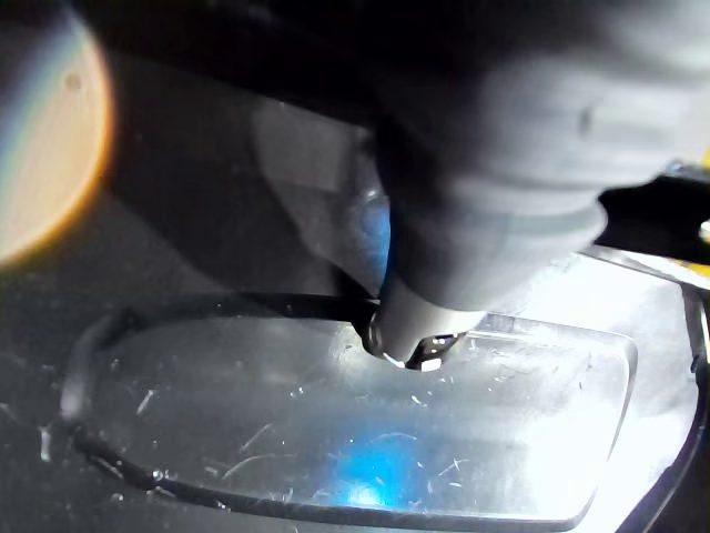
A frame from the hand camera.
Tell me how far into the scene the spot at pixel (237,304) sits, measured from the camera. Tell me briefly.
Somewhere near 12.6 centimetres.
Tell me how far into the scene the spot at pixel (499,416) sits, measured from the camera. Tell me briefly.
Somewhere near 15.1 centimetres.
Tell me how far into the scene the spot at pixel (524,380) sits, measured from the camera. Tell me briefly.
Somewhere near 14.9 centimetres.
Tell me how far into the scene the spot at pixel (489,386) sits, measured from the camera. Tell me briefly.
Somewhere near 14.2 centimetres.
Tell me how far into the scene the spot at pixel (251,478) sits, measured from the camera. Tell me briefly.
Somewhere near 14.7 centimetres.
Tell me how far into the scene the spot at pixel (413,219) sits, measured from the camera. Tell me briefly.
Somewhere near 7.4 centimetres.
Give the depth of the spot at pixel (470,363) relative to the camera. Tell me briefly.
Close to 13.7 centimetres.
